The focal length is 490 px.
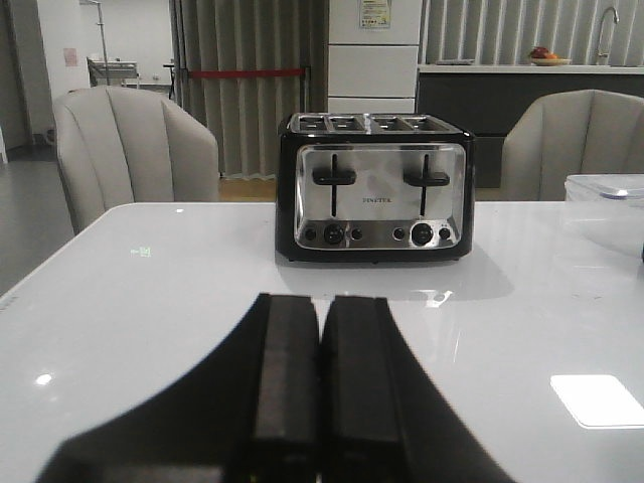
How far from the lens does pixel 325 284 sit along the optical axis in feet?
1.968

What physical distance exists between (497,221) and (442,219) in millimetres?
240

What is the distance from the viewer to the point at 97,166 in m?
1.454

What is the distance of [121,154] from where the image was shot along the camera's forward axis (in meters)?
1.545

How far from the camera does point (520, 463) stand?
0.341 meters

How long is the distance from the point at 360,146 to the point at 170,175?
1176 millimetres

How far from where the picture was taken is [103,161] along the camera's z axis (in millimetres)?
1474

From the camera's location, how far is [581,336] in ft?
1.631

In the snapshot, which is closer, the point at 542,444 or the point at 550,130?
the point at 542,444

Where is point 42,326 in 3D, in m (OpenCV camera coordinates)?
(-0.283, 0.108, 0.503)

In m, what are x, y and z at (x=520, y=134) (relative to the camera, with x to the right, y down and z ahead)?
(0.655, -0.281, 1.644)

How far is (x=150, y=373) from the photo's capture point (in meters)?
0.431

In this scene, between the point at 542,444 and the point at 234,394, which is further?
the point at 542,444

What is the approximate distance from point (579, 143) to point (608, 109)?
0.134 m

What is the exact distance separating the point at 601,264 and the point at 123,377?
60.2 centimetres

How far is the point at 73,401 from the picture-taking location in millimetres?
396

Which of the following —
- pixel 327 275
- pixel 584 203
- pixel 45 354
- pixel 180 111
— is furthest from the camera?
pixel 180 111

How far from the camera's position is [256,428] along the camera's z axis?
0.241 feet

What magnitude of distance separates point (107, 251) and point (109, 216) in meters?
0.165

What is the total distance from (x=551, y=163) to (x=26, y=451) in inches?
66.44

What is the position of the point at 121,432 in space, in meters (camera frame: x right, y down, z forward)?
(-0.027, 0.028, 0.066)

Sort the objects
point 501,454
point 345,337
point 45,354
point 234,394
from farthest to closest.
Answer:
point 45,354, point 501,454, point 345,337, point 234,394

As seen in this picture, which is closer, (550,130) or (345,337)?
(345,337)
